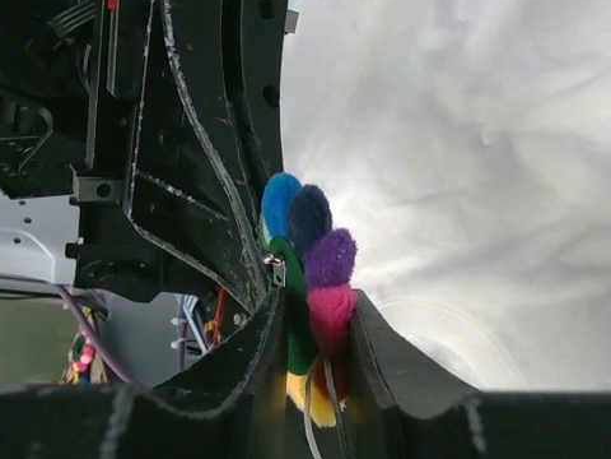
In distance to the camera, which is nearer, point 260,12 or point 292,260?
point 292,260

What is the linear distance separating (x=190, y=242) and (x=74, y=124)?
123mm

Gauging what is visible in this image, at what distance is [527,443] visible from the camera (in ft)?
0.10

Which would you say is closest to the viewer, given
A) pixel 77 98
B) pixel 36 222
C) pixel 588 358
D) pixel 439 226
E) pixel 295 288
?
pixel 295 288

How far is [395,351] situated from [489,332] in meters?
0.20

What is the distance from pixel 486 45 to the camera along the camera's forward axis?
1.011 ft

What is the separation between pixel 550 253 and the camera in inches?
9.86

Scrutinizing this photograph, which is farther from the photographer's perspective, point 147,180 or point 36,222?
point 36,222

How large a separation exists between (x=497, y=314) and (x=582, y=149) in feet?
0.32

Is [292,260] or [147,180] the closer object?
[292,260]

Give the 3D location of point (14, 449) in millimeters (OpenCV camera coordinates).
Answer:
(-19, 14, 32)

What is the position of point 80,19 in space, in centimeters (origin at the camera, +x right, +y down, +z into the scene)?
(-10.1, -9.5, 22.9)

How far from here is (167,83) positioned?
0.19m

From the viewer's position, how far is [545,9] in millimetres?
281

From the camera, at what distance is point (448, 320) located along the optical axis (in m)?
0.29

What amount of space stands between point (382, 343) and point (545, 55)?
245 millimetres

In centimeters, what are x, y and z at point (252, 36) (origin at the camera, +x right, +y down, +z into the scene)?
(-1.9, -7.2, 18.7)

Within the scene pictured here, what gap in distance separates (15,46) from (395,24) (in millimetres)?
257

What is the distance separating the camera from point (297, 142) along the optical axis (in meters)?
0.46

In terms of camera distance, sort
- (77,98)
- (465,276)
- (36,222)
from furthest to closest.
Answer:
1. (36,222)
2. (465,276)
3. (77,98)

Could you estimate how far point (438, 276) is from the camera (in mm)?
304

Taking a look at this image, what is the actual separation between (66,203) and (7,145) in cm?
15.2

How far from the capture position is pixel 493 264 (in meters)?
0.28
